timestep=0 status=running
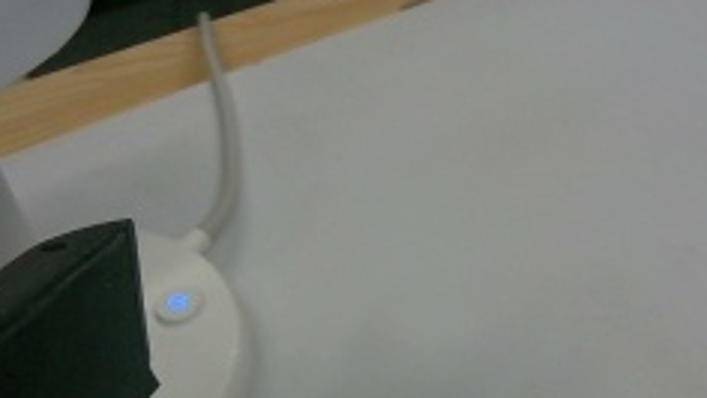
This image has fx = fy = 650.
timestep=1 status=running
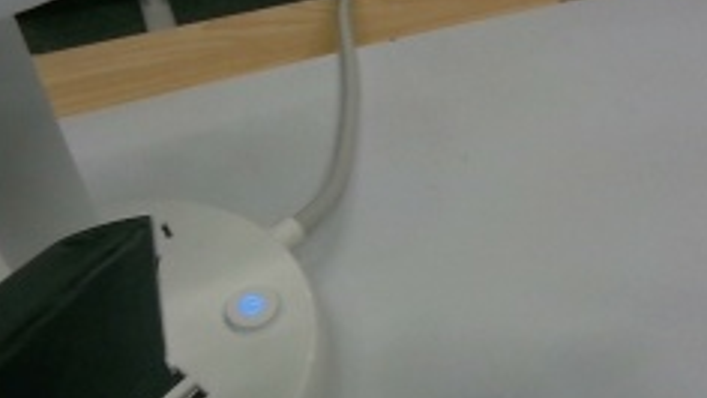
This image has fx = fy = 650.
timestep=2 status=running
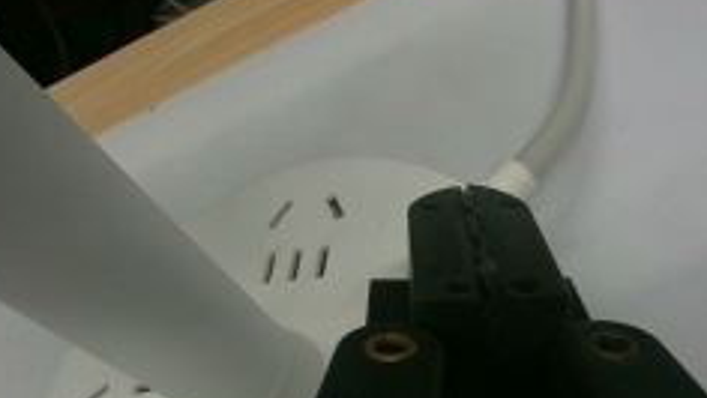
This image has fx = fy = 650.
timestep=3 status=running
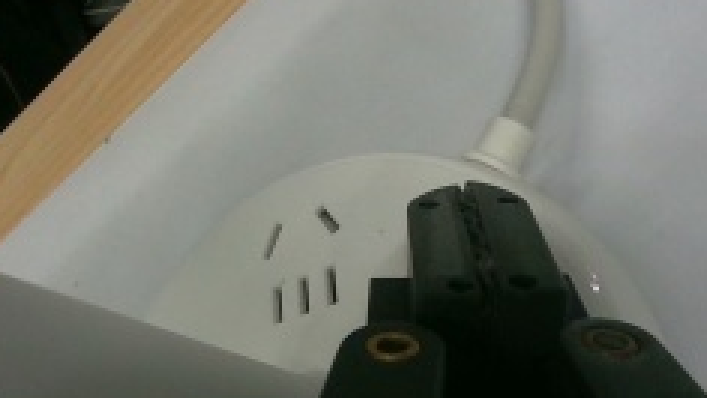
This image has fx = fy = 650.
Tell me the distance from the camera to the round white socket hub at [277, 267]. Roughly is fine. 13 centimeters
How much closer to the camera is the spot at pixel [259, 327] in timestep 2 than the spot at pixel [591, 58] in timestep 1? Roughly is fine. 23 centimeters
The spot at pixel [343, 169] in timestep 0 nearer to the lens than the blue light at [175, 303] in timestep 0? no
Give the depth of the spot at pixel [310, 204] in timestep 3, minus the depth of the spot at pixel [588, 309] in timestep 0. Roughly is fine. -12 centimeters
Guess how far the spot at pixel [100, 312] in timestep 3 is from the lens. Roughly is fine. 8 centimeters
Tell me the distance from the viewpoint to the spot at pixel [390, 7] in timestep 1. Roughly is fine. 41 centimeters
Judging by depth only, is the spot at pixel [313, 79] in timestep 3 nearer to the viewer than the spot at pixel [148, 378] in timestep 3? no
